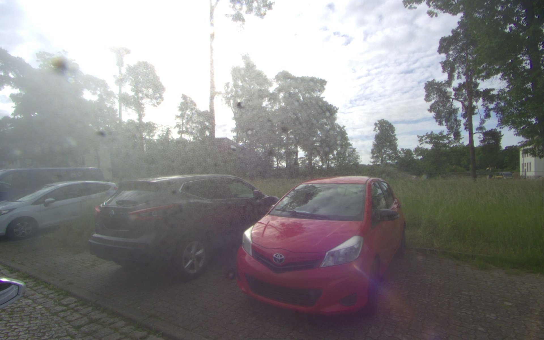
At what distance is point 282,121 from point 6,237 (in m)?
48.3

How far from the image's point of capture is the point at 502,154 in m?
33.9

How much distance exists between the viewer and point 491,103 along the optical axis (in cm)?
3630

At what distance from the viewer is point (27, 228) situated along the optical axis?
7.61m

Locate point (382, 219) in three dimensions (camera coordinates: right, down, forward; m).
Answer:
(1.43, 0.55, 3.60)

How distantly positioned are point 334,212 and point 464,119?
43.5 m

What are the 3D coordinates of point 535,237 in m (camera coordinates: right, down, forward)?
(4.69, 1.07, 4.97)

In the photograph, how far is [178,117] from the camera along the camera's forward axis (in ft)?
235

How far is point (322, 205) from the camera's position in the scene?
506cm

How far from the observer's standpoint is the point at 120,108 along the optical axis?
8.37 metres

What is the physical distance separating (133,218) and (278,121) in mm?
47397

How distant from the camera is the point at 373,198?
3.75 metres

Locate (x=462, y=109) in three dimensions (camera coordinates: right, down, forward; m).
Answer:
(26.51, -8.84, 38.79)

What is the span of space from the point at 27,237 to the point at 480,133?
44.0 meters

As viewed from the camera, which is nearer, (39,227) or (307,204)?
(307,204)

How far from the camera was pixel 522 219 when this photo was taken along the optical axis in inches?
212

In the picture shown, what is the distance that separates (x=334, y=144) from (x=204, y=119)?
112ft

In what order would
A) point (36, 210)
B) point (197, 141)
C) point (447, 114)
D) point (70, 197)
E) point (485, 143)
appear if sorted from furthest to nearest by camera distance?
point (197, 141), point (447, 114), point (485, 143), point (70, 197), point (36, 210)

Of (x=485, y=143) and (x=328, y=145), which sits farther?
(x=328, y=145)

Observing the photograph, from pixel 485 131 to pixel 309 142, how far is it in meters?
25.3

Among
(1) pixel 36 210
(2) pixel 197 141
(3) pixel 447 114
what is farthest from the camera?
(2) pixel 197 141

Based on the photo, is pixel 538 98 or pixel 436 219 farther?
pixel 538 98

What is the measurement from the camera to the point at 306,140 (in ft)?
188
